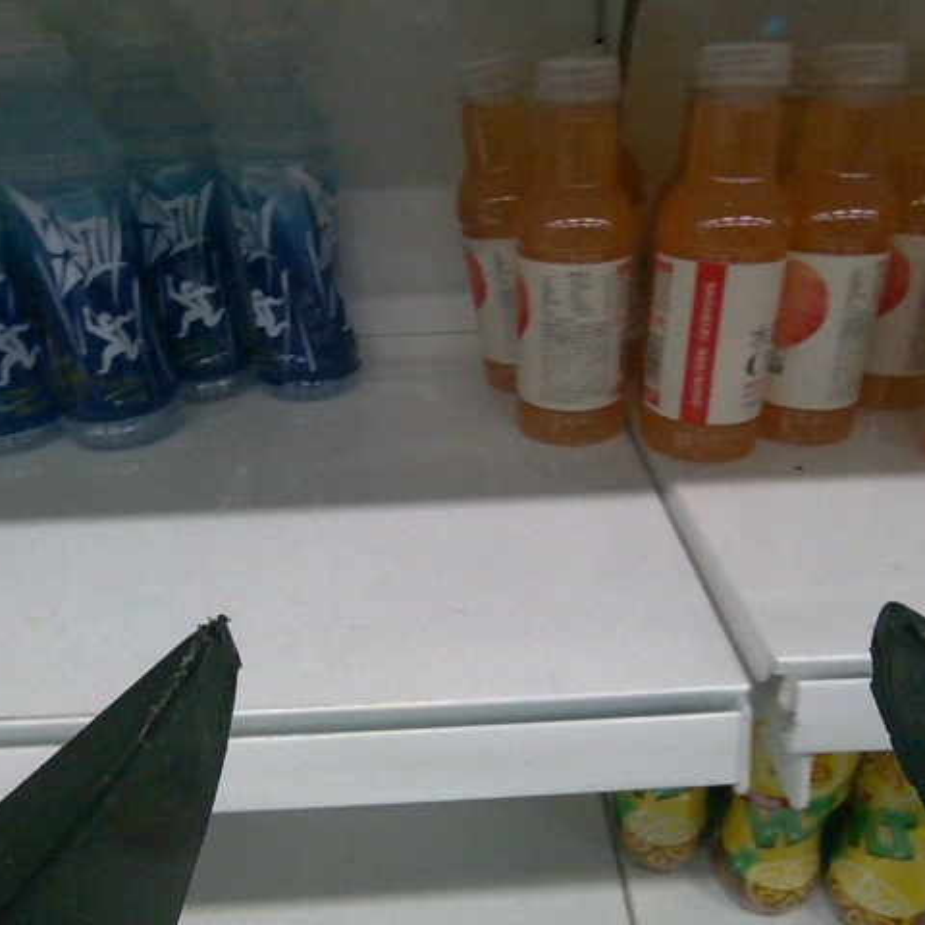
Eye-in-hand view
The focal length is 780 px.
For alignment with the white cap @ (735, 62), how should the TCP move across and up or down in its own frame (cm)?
It's 10.5 cm right and 5.7 cm up.
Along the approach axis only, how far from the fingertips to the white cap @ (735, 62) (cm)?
Close to 30.8 cm.
